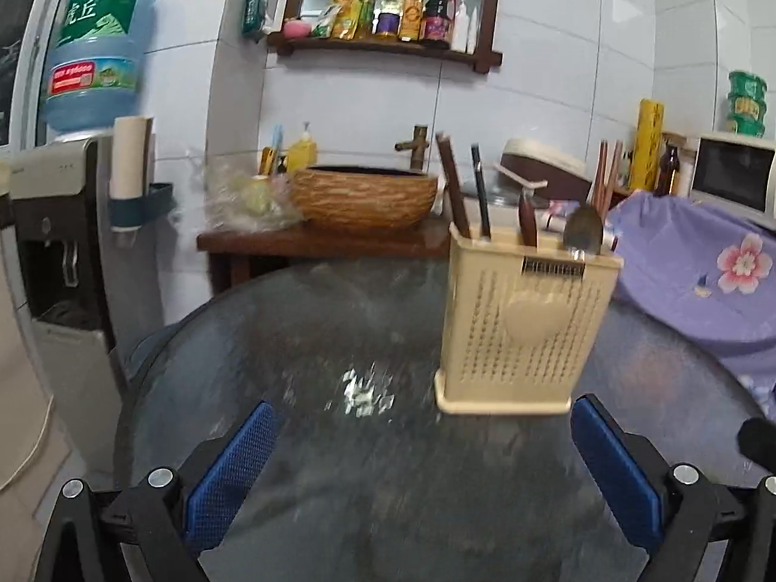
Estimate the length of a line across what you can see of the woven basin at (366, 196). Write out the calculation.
Actual size ≈ 36.6 cm
Edges: (290, 199), (434, 199)
Size in the image = 434 - 290 = 144 px
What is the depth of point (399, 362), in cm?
39.3
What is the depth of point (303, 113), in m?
1.075
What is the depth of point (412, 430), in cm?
29.7
